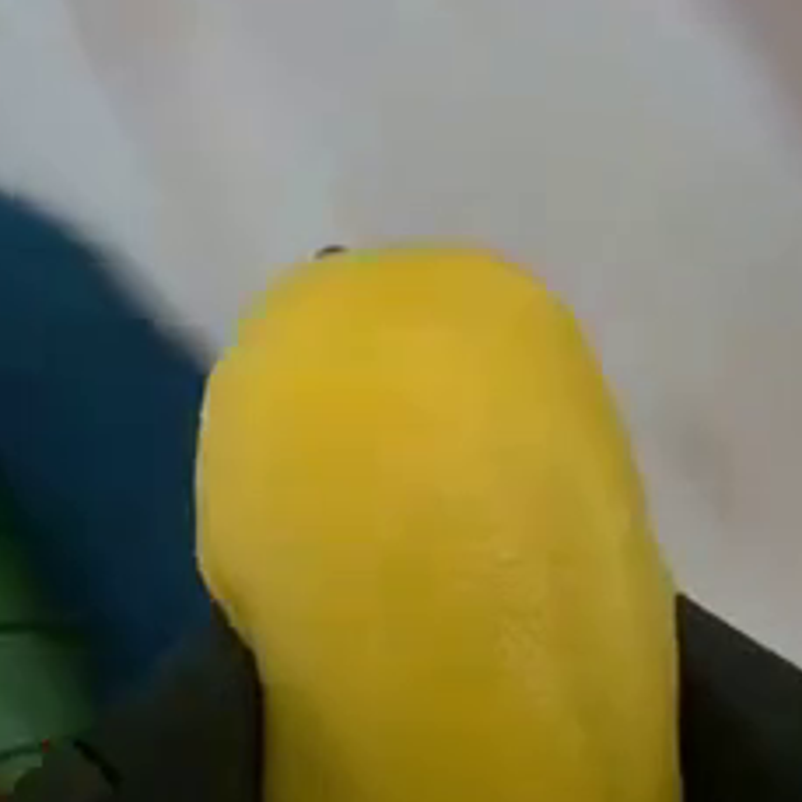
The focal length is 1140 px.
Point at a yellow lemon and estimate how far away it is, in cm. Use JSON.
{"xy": [429, 544], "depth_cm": 8.3}
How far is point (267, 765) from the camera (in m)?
0.090
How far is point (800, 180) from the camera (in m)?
0.232
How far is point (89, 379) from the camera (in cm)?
29.1
